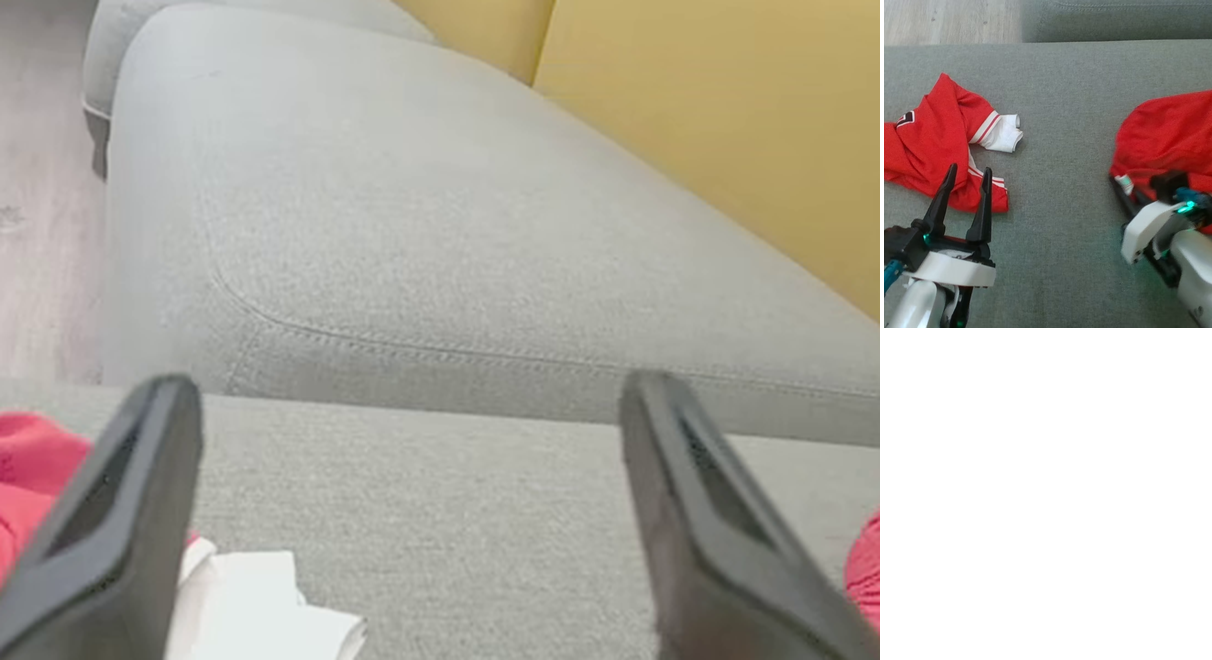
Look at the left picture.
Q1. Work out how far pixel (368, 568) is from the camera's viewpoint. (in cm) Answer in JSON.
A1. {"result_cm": 31.3}

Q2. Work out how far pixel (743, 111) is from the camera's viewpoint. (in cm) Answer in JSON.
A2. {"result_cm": 114.1}

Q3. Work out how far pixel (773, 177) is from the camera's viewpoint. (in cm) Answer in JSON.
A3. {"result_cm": 107.8}

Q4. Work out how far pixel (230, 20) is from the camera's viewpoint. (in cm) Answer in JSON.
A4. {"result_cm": 133.0}

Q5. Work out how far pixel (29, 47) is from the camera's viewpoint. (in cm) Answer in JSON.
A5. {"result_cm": 245.1}

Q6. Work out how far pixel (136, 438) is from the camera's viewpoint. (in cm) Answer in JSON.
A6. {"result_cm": 9.1}

